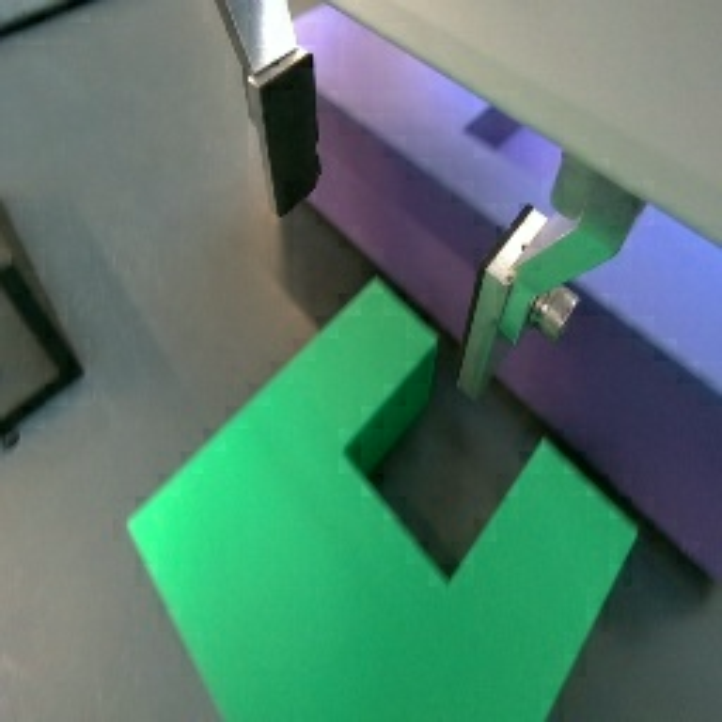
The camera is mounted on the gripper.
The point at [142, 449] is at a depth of 164 millimeters.
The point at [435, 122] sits 163 millimeters from the camera.
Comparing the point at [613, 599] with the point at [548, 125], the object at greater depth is the point at [613, 599].
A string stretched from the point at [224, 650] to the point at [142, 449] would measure 81 millimeters.
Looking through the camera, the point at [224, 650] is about 105 millimeters away.
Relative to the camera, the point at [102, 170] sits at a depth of 244 millimeters.
